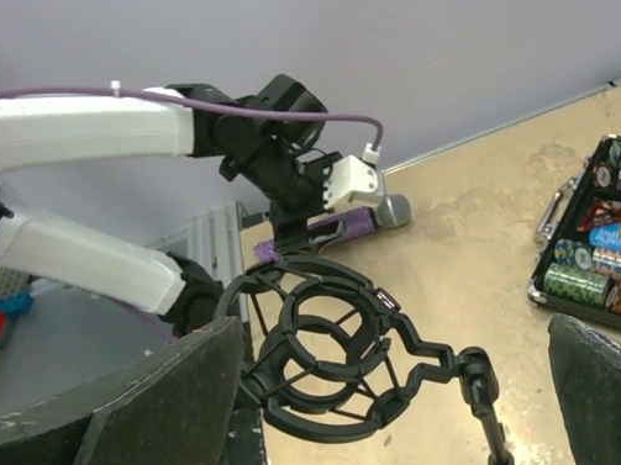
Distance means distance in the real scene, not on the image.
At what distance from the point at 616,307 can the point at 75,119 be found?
56.7cm

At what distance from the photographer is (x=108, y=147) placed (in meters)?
0.527

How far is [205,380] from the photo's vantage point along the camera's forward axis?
0.384ft

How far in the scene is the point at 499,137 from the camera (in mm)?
852

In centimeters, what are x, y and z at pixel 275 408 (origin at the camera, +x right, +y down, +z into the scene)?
(-1.4, 7.3, 22.4)

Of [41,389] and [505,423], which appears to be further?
[41,389]

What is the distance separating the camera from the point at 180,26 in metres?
0.754

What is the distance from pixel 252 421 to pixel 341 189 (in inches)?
11.89

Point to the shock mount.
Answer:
(335, 360)

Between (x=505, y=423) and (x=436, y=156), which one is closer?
(x=505, y=423)

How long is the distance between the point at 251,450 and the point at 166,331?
24.9 centimetres

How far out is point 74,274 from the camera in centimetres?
56.4

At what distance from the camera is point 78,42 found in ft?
2.469

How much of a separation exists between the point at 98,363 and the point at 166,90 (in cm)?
44.6

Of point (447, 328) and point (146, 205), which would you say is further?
point (146, 205)

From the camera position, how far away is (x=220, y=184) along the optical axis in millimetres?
938

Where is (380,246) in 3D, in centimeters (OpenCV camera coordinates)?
(10.5, 2.0, 78.3)

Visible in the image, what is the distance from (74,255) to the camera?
1.825 feet
